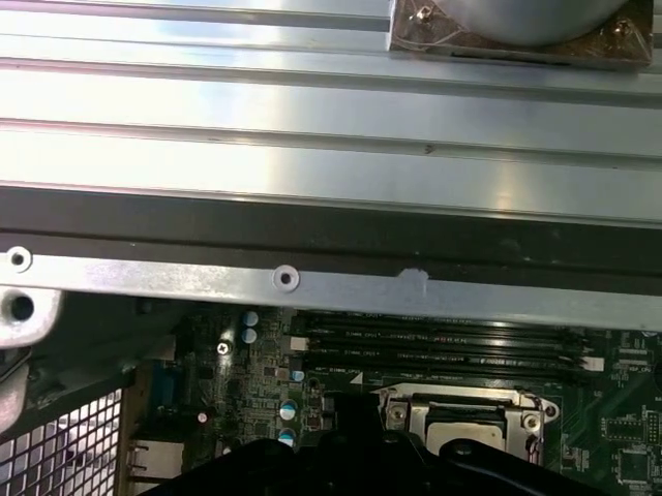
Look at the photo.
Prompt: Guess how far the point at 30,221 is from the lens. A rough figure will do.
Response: About 8 cm

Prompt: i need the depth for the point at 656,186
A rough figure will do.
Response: About 25 cm

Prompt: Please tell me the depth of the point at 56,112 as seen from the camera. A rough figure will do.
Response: About 25 cm

